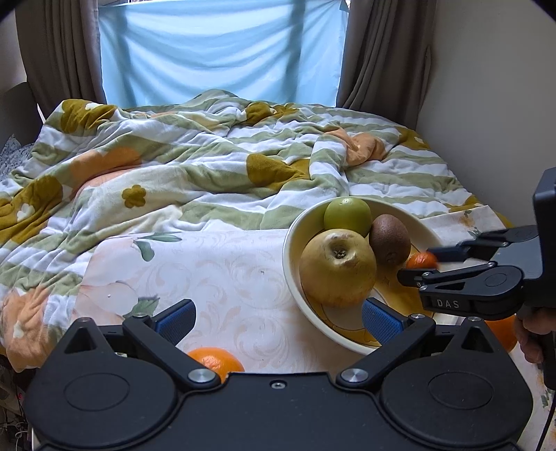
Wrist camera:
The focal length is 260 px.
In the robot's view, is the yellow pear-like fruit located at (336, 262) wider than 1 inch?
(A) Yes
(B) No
(A)
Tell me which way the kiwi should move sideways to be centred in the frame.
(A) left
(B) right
(A)
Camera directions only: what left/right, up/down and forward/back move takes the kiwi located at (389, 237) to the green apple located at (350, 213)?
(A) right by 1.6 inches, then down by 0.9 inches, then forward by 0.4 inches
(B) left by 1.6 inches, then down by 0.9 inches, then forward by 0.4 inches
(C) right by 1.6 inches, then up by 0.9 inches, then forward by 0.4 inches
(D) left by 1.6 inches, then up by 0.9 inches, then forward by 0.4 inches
(D)
